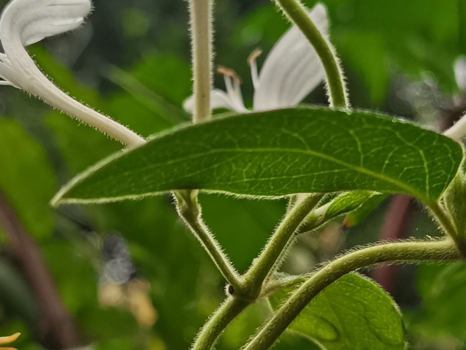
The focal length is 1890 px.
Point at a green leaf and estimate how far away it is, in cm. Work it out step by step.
Pixel: (278, 157)
Edge pixels: (58, 194), (461, 150)
Apparent span = √((461 - 58)² + (194 - 150)²) = 405 px
Real span ≈ 3.2 cm
Depth = focal length × real span / apparent span = 1890 × 3.2 / 405 = 14.9 cm
